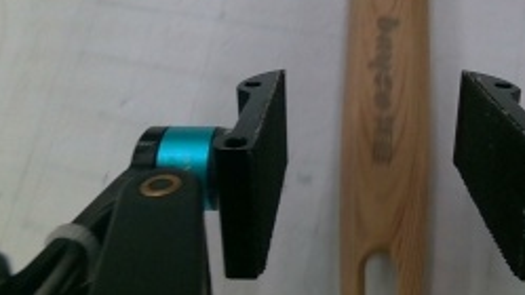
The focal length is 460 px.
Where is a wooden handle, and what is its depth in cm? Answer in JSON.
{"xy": [386, 119], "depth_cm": 11.6}
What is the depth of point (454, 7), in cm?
14.1
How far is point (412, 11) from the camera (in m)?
0.124
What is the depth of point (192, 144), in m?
0.081
